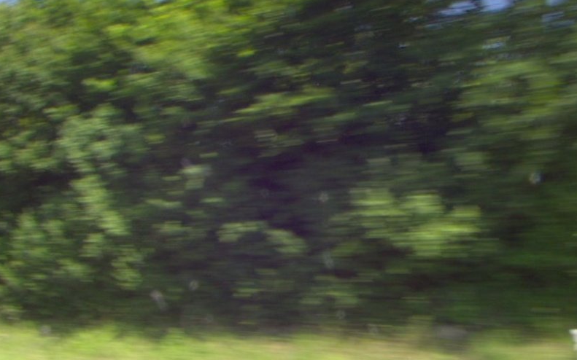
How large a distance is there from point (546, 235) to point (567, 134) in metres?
1.70

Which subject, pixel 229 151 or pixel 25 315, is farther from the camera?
pixel 25 315

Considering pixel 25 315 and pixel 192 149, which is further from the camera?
pixel 25 315

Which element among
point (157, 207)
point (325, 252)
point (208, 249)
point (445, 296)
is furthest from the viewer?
point (157, 207)

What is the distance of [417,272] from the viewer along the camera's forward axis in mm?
13493

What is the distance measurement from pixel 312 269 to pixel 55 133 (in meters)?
9.72

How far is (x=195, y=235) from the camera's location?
1575cm

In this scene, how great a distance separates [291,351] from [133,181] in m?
6.60

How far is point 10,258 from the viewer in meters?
20.2

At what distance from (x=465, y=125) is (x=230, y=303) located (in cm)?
627

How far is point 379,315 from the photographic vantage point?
13.9 m

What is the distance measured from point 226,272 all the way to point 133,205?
354 cm

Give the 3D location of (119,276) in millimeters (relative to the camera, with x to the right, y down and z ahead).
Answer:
(-4059, 2220, 16983)

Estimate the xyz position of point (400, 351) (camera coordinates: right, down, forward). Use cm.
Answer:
(205, 302, 1293)

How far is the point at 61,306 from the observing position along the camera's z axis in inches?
726

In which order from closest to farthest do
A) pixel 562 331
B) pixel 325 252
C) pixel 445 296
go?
pixel 562 331 → pixel 445 296 → pixel 325 252

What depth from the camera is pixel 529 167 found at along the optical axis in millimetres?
14646

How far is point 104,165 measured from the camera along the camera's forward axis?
18.0 m

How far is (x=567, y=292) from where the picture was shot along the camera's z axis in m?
12.6

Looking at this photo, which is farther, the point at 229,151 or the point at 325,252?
the point at 229,151

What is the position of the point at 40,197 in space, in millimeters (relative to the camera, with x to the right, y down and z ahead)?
(-7256, 481, 20825)

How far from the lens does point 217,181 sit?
54.5 ft

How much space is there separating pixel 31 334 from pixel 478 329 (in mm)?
11257
